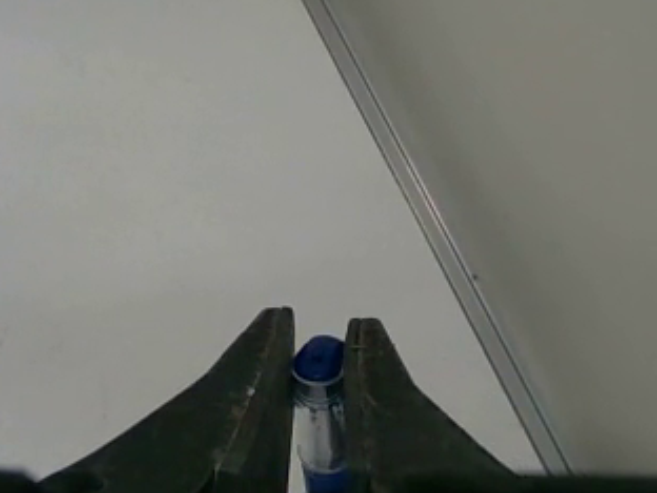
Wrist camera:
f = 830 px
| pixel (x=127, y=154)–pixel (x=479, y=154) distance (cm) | 37.4 |
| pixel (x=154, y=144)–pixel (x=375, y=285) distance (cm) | 20.3 |
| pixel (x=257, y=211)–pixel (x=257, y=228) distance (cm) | 1.4 |
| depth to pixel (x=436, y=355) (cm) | 65.7 |
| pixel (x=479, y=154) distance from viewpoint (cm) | 79.7 |
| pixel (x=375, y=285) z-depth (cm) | 64.9 |
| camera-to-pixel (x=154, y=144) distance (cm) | 57.1 |
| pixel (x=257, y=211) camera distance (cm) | 60.3 |
